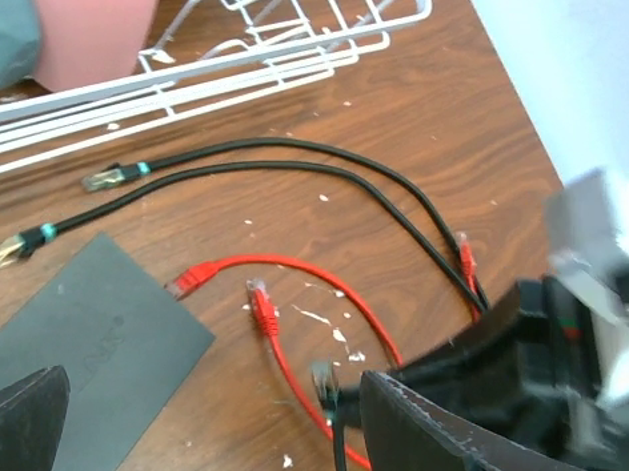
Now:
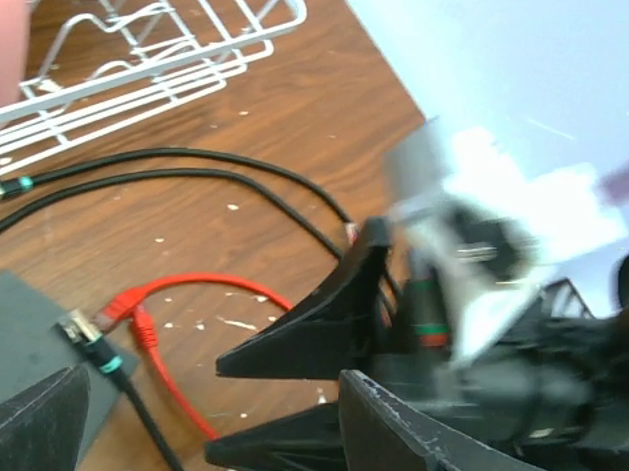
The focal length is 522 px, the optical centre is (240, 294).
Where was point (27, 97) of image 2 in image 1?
[144, 70]
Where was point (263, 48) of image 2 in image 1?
[379, 40]
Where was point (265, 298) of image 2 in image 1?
[343, 294]
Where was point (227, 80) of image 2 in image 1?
[336, 69]
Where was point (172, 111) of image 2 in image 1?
[277, 94]
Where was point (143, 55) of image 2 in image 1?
[257, 35]
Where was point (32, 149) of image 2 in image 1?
[141, 119]
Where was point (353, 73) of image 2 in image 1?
[466, 73]
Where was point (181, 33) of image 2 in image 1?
[297, 16]
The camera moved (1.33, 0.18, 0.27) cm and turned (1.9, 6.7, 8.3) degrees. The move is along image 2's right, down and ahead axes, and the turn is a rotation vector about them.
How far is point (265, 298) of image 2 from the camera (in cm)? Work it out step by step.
In image 1: (343, 294)
Lens distortion: small
With the camera's turn undone = (343, 294) rotated by (-1.9, -6.7, -8.3) degrees = (281, 301)
Parallax in x = 281 - 265 = 16 px
Pixels from centre = 281 - 240 = 41 px
Depth = (focal length * move right - pixels from centre * move ahead) / parallax = (522 * 1.33 - 41 * 0.27) / 16 = (694.26 - 11.07) / 16 = 683.19 / 16 = 42.7 cm
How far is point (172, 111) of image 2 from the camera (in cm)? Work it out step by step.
In image 1: (277, 94)
Lens distortion: small
With the camera's turn undone = (277, 94) rotated by (-1.9, -6.7, -8.3) degrees = (188, 114)
Parallax in x = 188 - 172 = 16 px
Pixels from centre = 188 - 240 = -52 px
Depth = (focal length * move right - pixels from centre * move ahead) / parallax = (522 * 1.33 - (-52) * 0.27) / 16 = (694.26 - (-14.04)) / 16 = 708.3 / 16 = 44.3 cm
